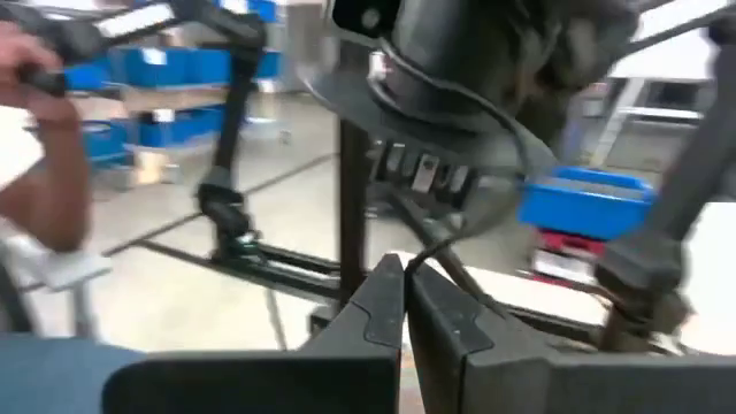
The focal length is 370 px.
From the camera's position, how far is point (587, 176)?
1.918m

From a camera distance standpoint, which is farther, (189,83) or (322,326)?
(189,83)

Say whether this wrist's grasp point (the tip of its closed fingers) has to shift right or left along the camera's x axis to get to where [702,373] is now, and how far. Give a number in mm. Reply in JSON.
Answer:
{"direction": "right", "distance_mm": 21}

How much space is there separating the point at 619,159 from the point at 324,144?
129.28 inches

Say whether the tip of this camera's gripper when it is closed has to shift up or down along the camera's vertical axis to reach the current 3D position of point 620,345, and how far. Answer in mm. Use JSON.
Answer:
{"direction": "down", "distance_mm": 143}

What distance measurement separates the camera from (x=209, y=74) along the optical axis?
11.311ft

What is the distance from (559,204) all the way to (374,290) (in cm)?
189.2

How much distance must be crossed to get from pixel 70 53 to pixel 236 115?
0.211 metres

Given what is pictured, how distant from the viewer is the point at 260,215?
2708mm

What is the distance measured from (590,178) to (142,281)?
7.841 feet

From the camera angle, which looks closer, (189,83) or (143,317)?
(143,317)

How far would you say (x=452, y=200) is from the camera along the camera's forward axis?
20.0cm

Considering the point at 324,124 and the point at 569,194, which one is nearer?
the point at 569,194

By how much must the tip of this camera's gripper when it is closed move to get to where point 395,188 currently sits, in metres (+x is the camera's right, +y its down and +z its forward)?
(0.003, -0.030, 0.097)

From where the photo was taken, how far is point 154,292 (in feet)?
6.048

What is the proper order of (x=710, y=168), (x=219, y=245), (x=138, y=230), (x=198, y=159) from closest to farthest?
(x=710, y=168) → (x=219, y=245) → (x=138, y=230) → (x=198, y=159)

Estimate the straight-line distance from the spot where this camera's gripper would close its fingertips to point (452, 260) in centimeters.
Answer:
38.9

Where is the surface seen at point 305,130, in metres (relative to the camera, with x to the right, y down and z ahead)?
(-0.891, -1.088, 5.151)

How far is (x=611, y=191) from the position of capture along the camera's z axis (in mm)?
1724

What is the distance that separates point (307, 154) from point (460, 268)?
151.50 inches

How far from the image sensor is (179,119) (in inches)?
136.16

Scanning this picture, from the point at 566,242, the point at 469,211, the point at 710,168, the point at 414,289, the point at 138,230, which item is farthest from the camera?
the point at 138,230

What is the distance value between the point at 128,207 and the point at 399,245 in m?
2.061

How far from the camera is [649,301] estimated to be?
15.53 inches

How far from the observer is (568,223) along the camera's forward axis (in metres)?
1.762

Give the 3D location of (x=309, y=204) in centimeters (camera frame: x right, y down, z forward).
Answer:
(-46.5, -3.8, 289.6)

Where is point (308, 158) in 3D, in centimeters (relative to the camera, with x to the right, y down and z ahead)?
(-66.1, -55.3, 404.2)
